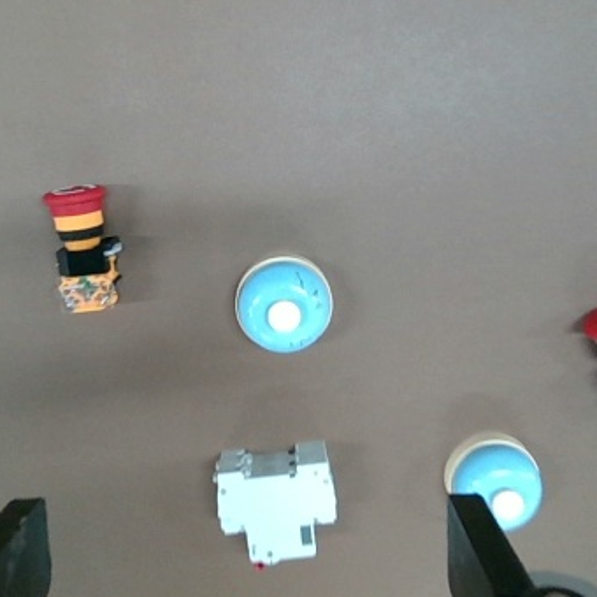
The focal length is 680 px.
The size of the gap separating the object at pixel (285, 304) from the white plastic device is 75 millimeters.
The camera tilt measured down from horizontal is 76 degrees.
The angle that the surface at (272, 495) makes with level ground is 2 degrees.
